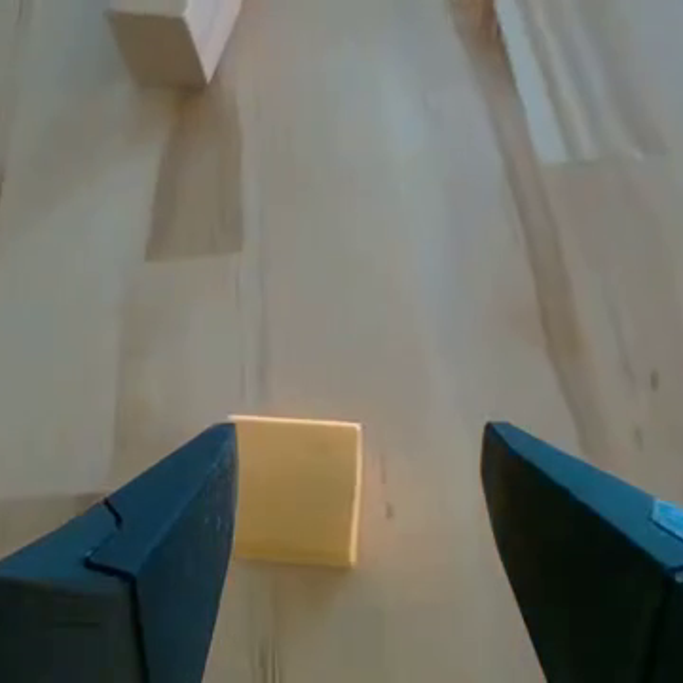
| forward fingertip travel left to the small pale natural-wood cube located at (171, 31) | 5 in |
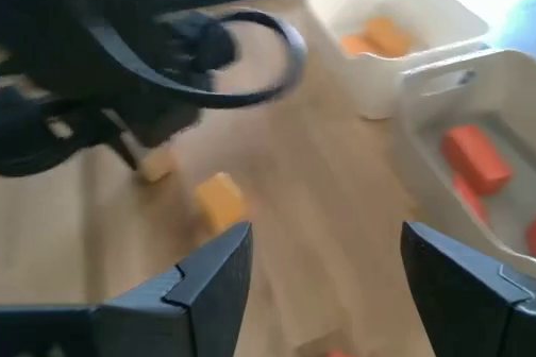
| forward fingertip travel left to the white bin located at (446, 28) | 13 in |
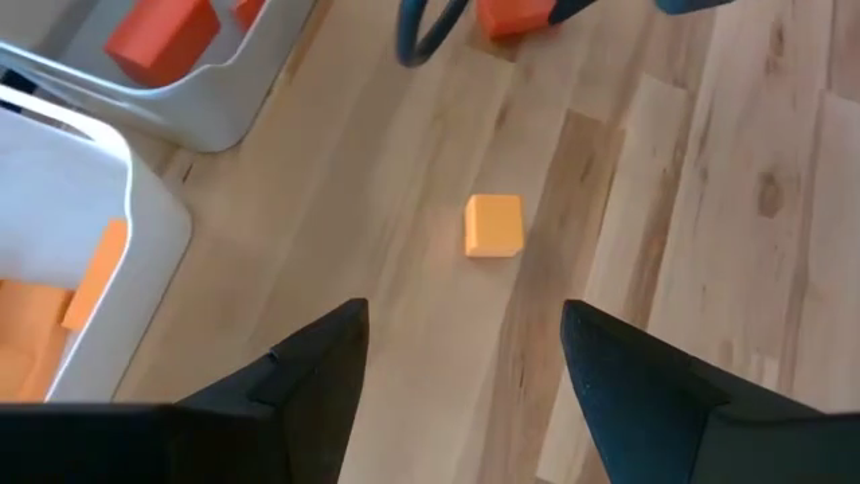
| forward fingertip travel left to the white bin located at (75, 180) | 6 in |
